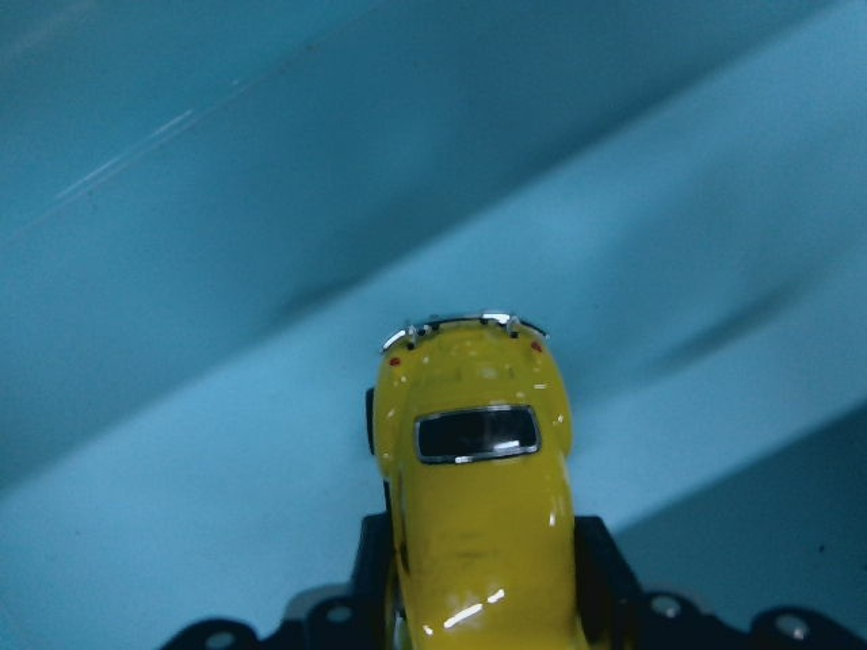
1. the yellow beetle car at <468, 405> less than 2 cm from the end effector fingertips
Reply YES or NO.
NO
